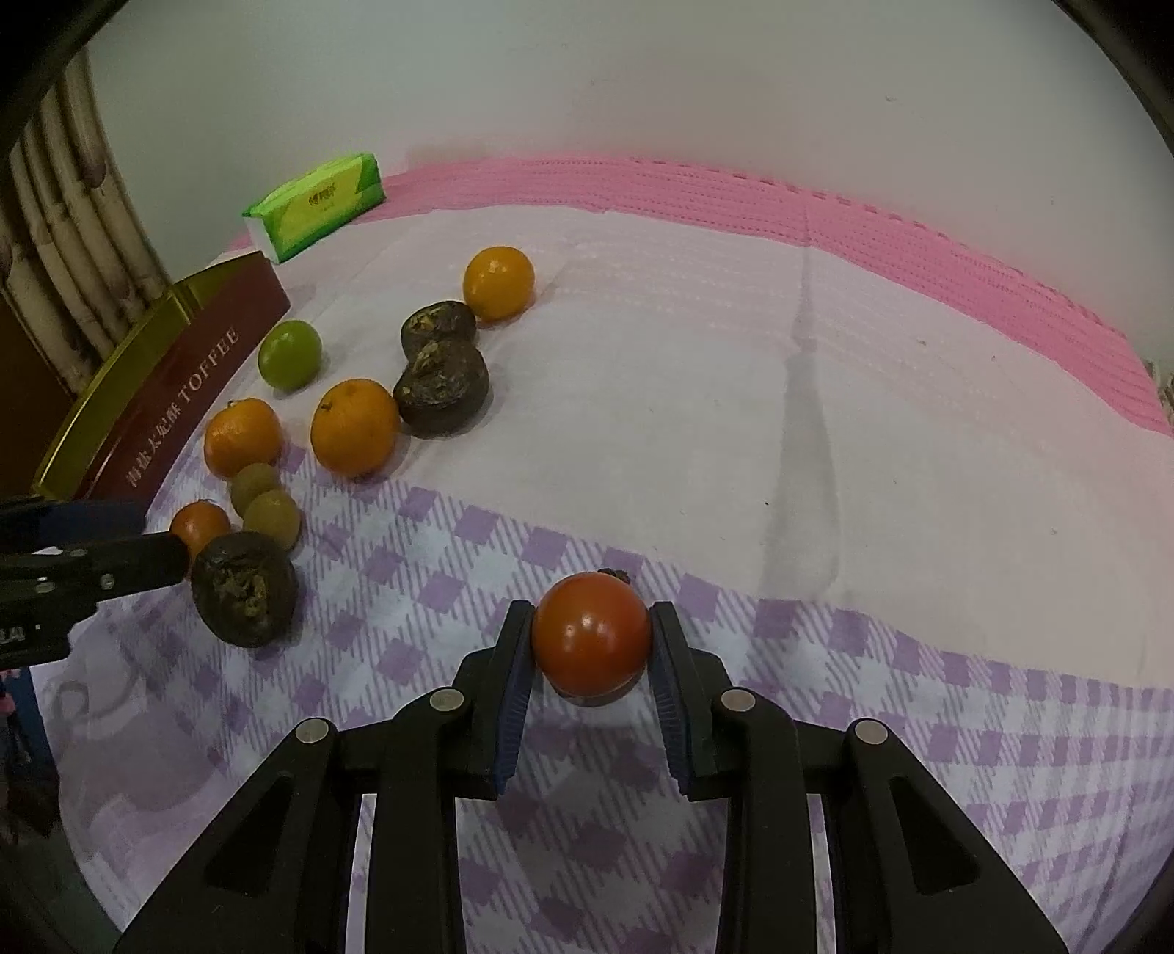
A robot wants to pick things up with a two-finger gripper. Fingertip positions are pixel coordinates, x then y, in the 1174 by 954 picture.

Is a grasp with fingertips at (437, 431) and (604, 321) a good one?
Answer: No

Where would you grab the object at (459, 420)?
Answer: [[390, 387], [426, 456]]

